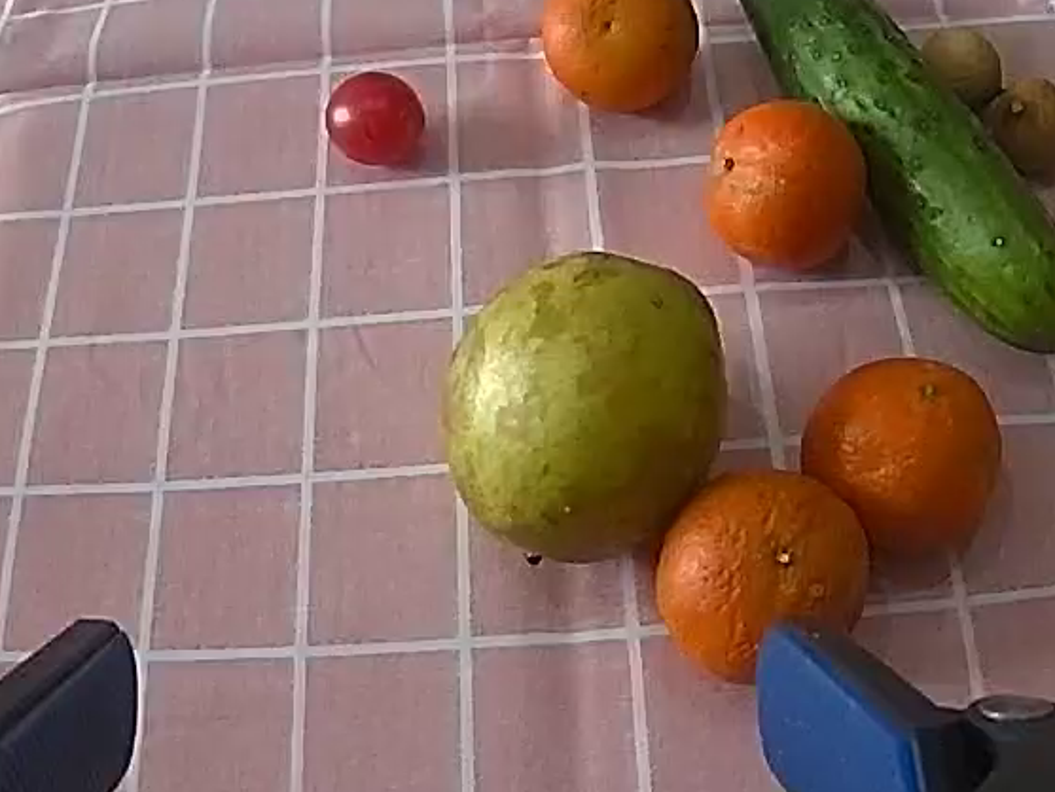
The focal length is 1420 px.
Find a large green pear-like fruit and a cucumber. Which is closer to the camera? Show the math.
Large green pear-like fruit: pixel (590, 372), depth: about 29.3 cm
Cucumber: pixel (947, 194), depth: about 34.1 cm
Depths: 29.3 < 34.1
Closer: large green pear-like fruit
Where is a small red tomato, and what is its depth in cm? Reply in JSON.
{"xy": [379, 116], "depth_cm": 39.7}
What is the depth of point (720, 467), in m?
0.341
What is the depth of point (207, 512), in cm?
35.0
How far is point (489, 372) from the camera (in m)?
0.303
